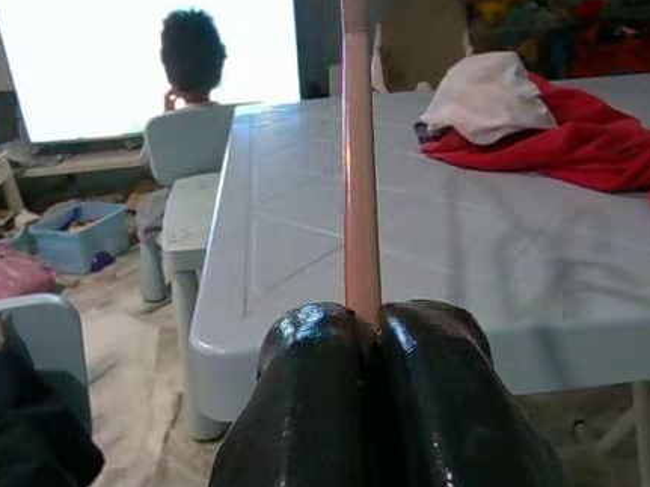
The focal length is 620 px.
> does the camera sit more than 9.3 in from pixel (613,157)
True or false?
true
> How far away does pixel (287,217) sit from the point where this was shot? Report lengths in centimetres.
50.5 cm
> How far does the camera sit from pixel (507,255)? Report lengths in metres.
0.415 m
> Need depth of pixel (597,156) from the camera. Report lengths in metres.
0.544 m
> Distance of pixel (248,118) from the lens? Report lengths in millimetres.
919 mm
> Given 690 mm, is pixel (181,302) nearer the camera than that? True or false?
false
